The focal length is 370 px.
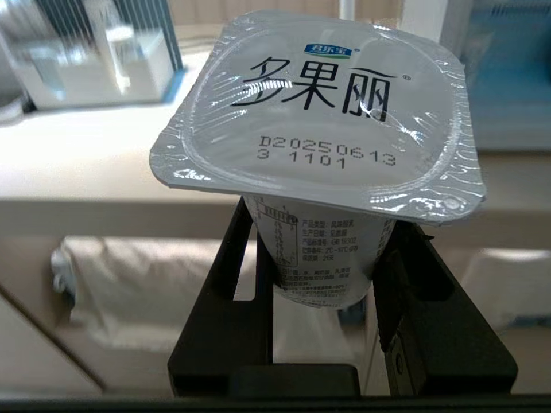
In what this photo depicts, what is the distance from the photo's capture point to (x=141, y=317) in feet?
3.228

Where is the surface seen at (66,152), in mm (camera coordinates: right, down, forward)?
(-384, -99, 702)

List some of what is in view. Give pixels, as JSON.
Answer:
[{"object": "cup", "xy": [321, 115]}]

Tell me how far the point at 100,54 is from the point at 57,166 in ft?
0.880

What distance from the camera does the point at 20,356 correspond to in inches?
42.28

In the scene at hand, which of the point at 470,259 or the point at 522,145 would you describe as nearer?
the point at 522,145

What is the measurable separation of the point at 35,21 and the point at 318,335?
89.5cm

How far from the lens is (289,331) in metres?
0.891

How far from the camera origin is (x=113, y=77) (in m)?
0.775

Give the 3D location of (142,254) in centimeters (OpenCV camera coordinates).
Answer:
(-32.7, 11.9, 93.4)

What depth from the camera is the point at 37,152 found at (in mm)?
708

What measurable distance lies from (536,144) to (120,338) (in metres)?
0.997

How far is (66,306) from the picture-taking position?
3.411 feet

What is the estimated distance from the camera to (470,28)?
588mm

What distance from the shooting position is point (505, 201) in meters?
0.515

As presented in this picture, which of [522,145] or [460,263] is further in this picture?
[460,263]

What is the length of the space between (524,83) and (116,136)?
744 millimetres

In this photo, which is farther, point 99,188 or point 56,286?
point 56,286
